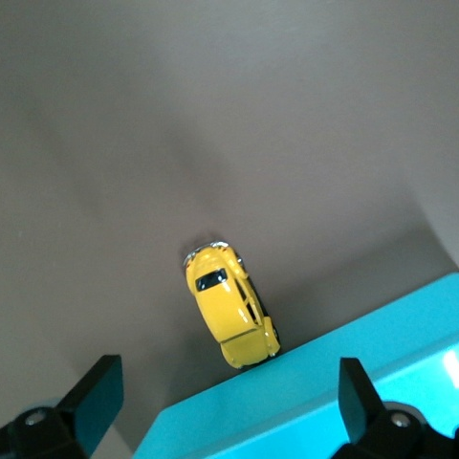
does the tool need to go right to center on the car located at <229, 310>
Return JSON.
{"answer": false}

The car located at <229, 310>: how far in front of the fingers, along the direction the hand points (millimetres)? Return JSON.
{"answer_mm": 119}

